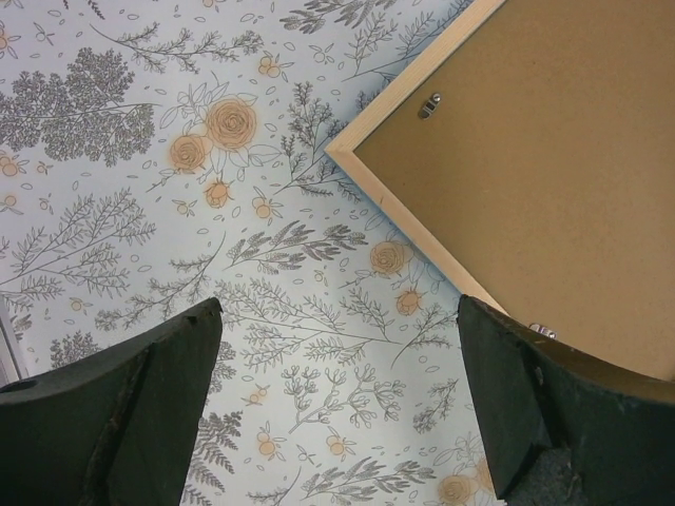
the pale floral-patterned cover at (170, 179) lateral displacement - Left 13.3 cm
